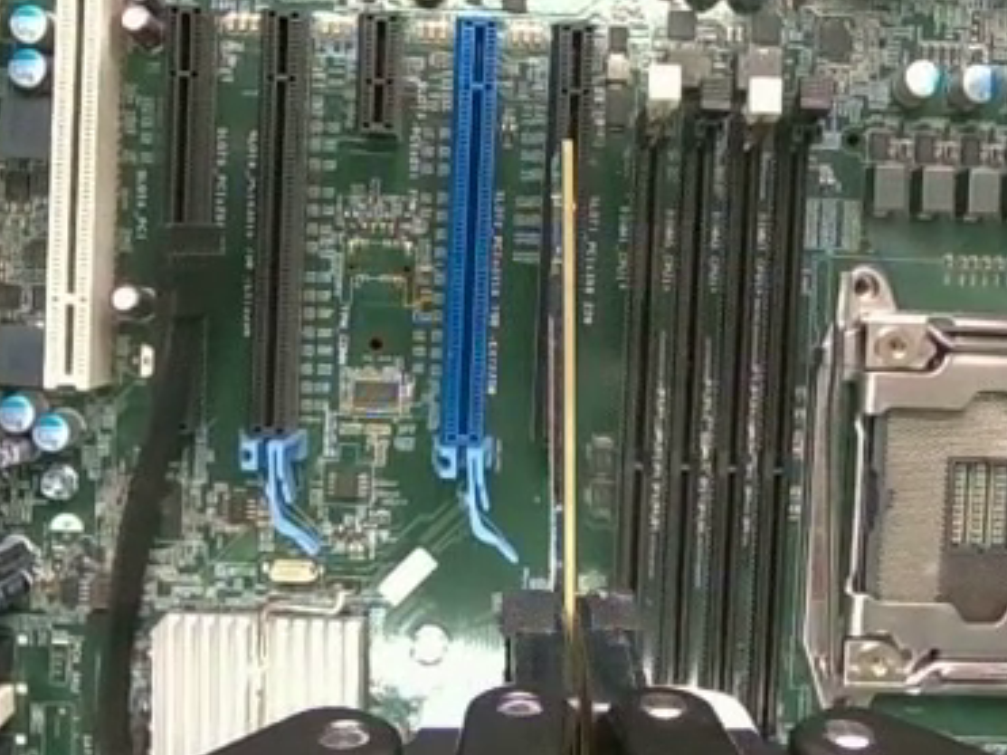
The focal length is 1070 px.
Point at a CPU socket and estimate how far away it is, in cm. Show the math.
Location: (981, 438)
Endpoints: (971, 693), (990, 316)
Size in the image = √((990 − 971)² + (693 − 316)²) = 377 px
Actual size ≈ 8.3 cm
Depth = focal length × actual size ÷ size in the image = 1070 × 8.3 ÷ 377 = 23.6 cm
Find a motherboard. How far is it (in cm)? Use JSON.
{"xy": [636, 234], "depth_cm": 23.3}
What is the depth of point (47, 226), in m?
0.231
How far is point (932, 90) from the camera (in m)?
0.228
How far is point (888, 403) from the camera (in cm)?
23.2
